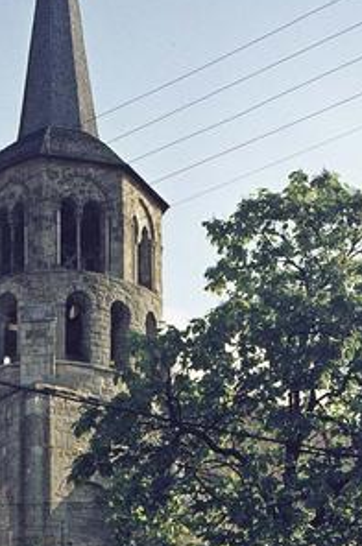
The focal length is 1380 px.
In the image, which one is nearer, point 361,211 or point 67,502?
point 361,211

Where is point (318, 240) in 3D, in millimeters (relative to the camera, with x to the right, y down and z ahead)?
(2768, -646, 27933)

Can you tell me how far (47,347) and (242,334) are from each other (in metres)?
16.5

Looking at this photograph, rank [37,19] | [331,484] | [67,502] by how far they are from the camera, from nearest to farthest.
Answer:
[331,484]
[67,502]
[37,19]

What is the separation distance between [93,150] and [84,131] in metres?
1.16

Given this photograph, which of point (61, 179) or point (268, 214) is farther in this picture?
point (61, 179)

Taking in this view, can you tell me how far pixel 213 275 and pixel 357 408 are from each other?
450 cm

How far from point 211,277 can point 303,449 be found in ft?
13.7

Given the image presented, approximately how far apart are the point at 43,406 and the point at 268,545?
1744 cm

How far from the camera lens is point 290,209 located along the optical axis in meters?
28.1

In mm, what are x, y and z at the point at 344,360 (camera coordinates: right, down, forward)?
(3150, 1692, 26619)

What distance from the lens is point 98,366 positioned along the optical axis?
4385 cm

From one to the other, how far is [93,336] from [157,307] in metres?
3.45

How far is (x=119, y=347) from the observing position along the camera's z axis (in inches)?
1781

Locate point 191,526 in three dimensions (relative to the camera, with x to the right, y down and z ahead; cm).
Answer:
(21, 513, 2764)

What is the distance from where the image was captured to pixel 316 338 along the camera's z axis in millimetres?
26613

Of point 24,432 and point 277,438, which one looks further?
point 24,432

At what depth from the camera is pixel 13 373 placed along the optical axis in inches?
1709

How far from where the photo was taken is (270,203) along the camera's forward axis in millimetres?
28265

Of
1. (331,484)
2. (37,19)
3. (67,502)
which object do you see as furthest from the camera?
(37,19)

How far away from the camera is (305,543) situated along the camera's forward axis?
25.1m

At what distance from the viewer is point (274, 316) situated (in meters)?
26.8

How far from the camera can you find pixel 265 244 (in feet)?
92.5
